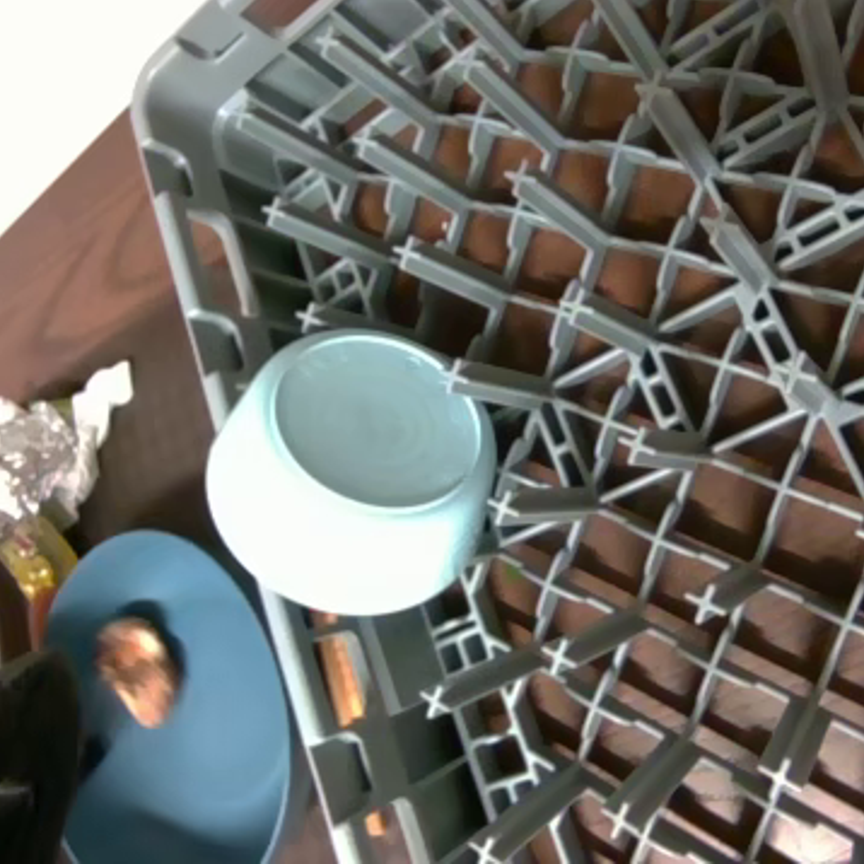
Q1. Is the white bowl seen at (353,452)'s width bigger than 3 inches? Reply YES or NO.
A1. YES

